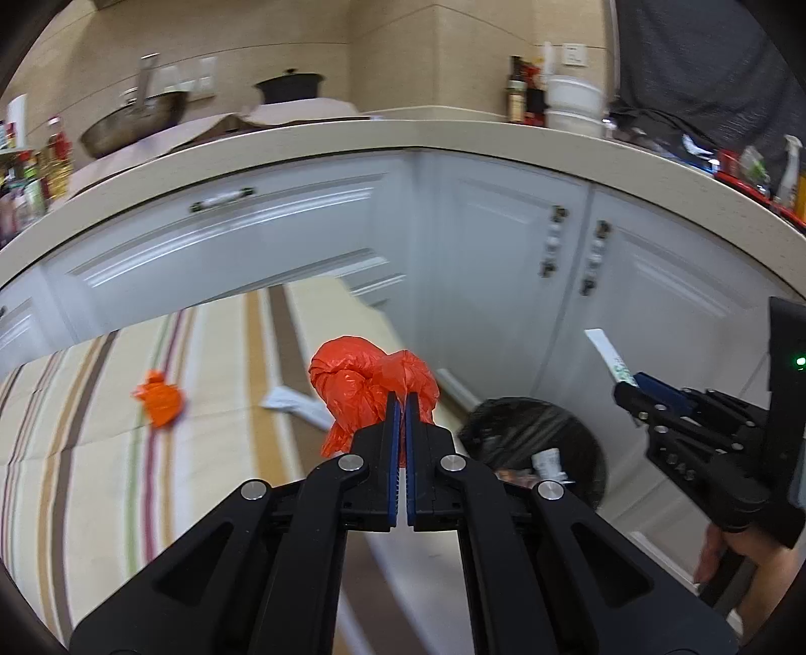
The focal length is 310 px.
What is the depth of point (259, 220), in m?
0.497
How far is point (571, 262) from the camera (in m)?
0.428
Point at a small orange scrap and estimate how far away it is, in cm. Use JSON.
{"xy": [163, 401], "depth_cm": 19.6}
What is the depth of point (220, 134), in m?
0.408
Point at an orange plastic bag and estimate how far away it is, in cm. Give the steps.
Pixel: (353, 376)
Edges: (324, 401), (427, 366)
Size in pixels = √((427 - 324)² + (401 - 366)²) = 109 px
Physical size ≈ 4.8 cm
Distance from the camera = focal length × physical size / size in pixels = 310 × 4.8 / 109 = 13.7 cm
